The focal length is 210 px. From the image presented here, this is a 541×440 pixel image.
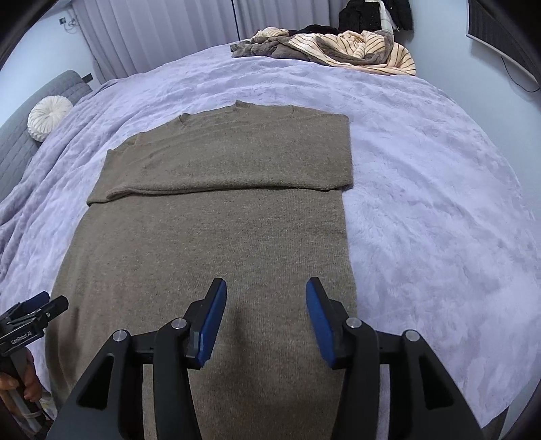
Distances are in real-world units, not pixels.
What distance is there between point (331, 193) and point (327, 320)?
0.158 meters

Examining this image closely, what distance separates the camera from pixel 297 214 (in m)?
0.197

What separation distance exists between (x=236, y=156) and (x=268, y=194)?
87 millimetres

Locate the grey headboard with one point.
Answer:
[20, 135]

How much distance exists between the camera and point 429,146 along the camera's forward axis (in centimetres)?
22.6

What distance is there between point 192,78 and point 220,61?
199 mm

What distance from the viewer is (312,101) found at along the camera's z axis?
0.320 meters

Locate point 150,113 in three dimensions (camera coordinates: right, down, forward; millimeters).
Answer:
(-306, -313, 428)

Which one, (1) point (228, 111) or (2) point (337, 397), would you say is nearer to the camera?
(2) point (337, 397)

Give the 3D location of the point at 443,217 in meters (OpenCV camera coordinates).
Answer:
(0.196, -0.015, 0.166)

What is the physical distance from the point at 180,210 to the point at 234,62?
0.642 m

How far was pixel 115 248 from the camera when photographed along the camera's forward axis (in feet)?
0.687

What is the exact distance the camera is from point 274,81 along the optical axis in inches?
15.05

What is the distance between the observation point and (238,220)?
20.3cm

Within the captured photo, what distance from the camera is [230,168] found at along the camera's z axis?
25.5cm

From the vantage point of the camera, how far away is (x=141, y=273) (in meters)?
0.180

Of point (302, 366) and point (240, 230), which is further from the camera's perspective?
point (240, 230)

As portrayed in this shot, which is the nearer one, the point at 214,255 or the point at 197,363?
the point at 197,363
